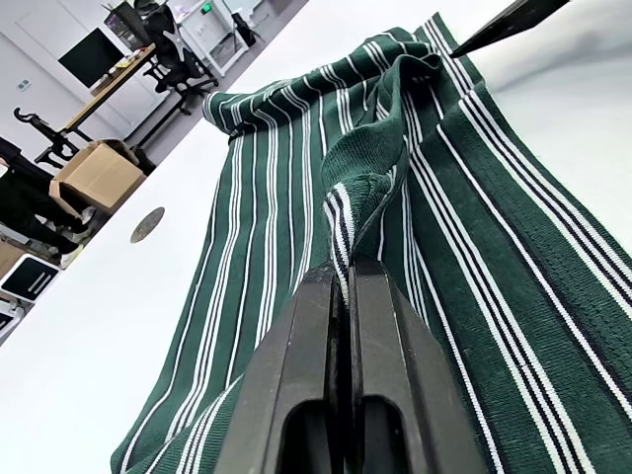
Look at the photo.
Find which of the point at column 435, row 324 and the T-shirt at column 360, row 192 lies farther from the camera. The point at column 435, row 324
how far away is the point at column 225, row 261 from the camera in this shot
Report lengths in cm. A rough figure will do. 26 cm
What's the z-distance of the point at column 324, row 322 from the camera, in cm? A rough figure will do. 6 cm
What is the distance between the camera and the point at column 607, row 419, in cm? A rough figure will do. 9 cm
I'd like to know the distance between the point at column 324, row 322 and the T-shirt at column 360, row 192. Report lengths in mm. 49 mm
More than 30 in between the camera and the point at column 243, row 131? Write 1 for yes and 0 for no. 0
